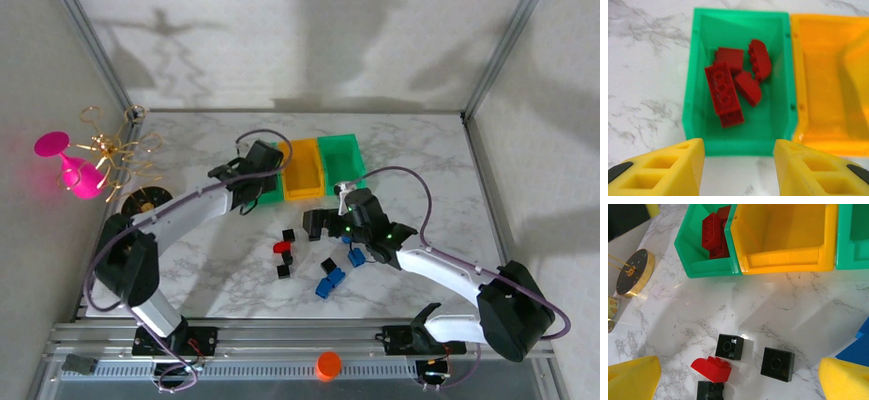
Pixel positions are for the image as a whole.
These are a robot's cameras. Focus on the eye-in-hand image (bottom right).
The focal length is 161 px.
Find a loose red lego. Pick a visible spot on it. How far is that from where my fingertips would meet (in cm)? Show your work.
Where the fingertips would meet: at (739, 365), depth ≈ 9.3 cm
Loose red lego: at (712, 368), depth ≈ 20.9 cm
Ahead = object depth − fingertip depth = 20.9 − 9.3 = 11.6 cm
Right of the fingertips ≈ -3.5 cm
Down from the fingertips ≈ 4.9 cm
Distance = √(ahead² + right² + down²) = √(11.6² + (-3.5)² + 4.9²) = 13.1 cm
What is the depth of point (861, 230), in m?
0.202
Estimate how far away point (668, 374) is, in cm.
28.6
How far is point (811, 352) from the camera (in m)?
0.187
